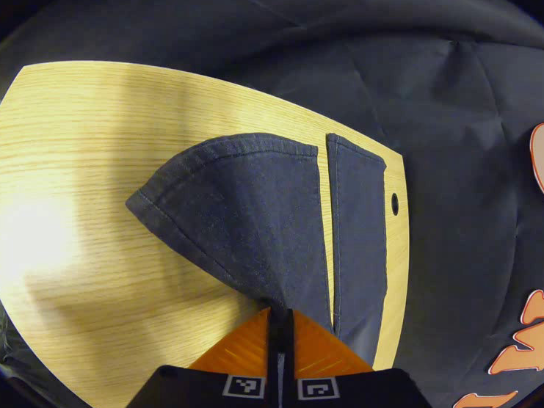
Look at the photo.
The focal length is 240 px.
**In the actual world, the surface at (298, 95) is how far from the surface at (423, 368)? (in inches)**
about 46.5 inches

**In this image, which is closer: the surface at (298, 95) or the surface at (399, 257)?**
the surface at (399, 257)

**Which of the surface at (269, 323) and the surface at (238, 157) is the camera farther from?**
the surface at (238, 157)

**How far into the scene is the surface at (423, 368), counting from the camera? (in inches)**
about 19.6 inches

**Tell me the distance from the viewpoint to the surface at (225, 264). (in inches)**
about 6.9 inches

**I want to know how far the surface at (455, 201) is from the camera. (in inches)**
about 20.8 inches

